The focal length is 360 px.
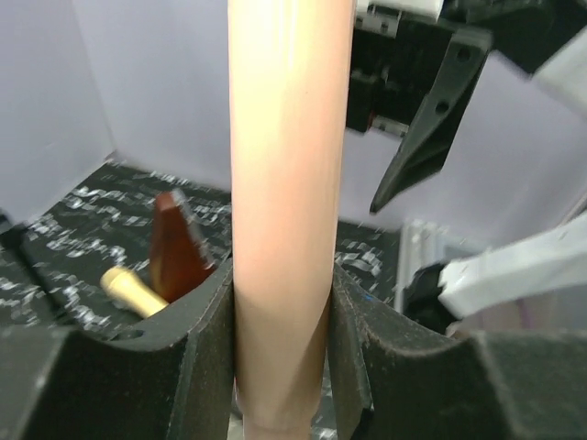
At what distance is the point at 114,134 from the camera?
892 millimetres

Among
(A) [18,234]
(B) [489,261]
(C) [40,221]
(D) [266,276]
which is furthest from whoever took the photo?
(C) [40,221]

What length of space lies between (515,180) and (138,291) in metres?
0.71

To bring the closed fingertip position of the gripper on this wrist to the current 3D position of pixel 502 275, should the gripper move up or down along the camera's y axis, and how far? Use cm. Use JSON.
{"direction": "down", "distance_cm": 4.5}

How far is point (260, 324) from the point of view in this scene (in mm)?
107

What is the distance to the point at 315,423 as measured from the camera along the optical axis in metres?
0.50

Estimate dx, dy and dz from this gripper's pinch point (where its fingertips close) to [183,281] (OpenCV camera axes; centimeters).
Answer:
(-16.7, 7.9, 44.0)

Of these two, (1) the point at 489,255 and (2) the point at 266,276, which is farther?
(1) the point at 489,255

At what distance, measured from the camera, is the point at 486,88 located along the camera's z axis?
586 mm

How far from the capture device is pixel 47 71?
27.21 inches

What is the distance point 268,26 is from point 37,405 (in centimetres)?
8.4

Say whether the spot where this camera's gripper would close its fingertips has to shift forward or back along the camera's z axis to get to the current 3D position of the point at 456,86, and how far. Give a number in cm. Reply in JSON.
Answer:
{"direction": "forward", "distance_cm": 7.7}

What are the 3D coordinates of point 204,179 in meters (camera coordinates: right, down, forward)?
(-0.201, -0.106, 0.874)

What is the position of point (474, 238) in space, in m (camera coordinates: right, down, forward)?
(0.415, 0.035, 0.789)

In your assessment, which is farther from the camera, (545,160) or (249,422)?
(545,160)

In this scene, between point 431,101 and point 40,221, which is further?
point 40,221

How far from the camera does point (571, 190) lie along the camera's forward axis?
0.65 m

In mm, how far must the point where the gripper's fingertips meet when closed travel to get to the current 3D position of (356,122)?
202

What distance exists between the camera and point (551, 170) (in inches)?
25.22

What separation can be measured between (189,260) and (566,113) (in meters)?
0.65

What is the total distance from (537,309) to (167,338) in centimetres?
77.4

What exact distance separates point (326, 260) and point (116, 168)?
902 mm

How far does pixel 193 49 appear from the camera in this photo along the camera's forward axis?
0.68m

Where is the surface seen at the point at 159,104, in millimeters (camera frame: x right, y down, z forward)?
(-281, -260, 787)

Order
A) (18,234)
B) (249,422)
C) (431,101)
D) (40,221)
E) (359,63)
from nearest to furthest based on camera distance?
(249,422) < (431,101) < (359,63) < (18,234) < (40,221)

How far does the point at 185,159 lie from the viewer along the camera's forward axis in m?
0.86

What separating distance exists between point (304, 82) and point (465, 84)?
18.2 centimetres
